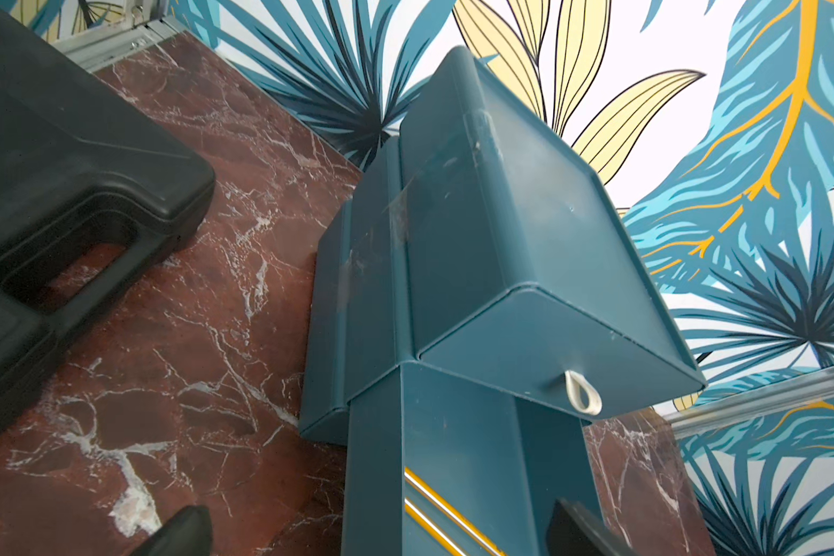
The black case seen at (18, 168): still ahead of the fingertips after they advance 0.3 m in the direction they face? no
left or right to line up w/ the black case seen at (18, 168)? Should be left.
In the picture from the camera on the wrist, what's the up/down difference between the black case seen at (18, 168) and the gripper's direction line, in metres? Move 0.066 m up.
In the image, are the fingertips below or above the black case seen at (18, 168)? In the image, the fingertips are below the black case seen at (18, 168).
